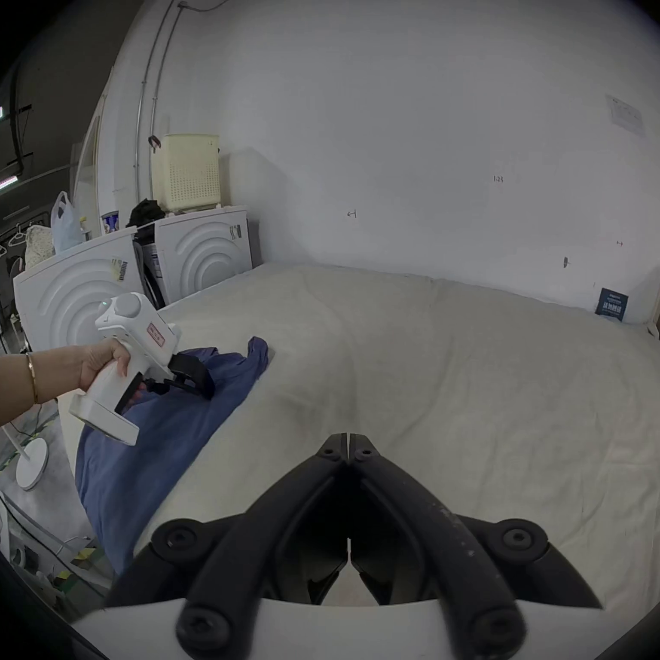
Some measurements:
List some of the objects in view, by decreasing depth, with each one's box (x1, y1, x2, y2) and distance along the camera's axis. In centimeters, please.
1. white washing machine: [155, 206, 252, 304], 95.1 cm
2. cream plastic basket: [150, 134, 221, 212], 92.9 cm

